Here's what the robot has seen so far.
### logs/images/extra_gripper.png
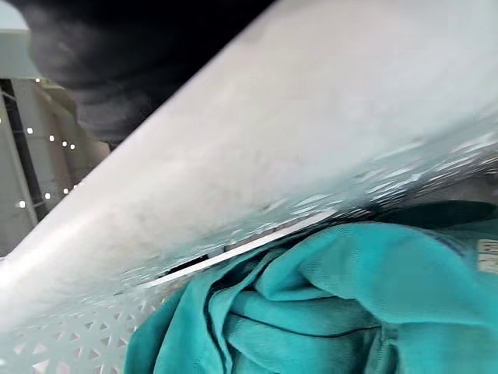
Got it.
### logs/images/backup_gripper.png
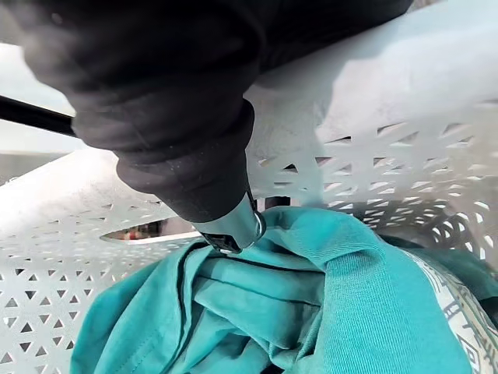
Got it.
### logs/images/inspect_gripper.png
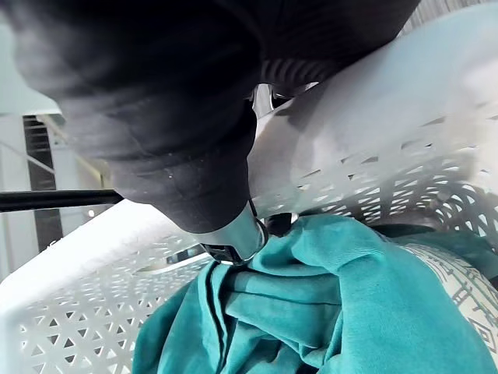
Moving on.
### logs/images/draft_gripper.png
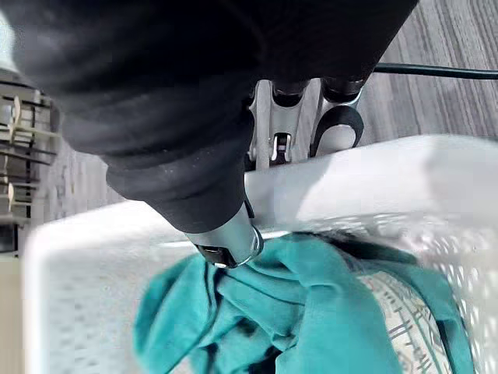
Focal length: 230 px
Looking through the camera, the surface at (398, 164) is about eighty-one millimetres away.
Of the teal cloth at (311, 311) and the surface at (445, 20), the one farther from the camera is the surface at (445, 20).
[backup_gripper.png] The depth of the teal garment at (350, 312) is eighty-seven millimetres.
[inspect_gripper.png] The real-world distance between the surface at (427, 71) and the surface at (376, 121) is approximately nineteen millimetres.
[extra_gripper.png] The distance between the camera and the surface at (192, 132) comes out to forty-seven millimetres.
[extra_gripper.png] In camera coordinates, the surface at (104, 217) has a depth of sixty-three millimetres.
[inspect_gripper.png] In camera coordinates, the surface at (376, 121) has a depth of seventy-nine millimetres.
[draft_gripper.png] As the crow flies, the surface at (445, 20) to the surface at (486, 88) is one hundred seventy-six millimetres.
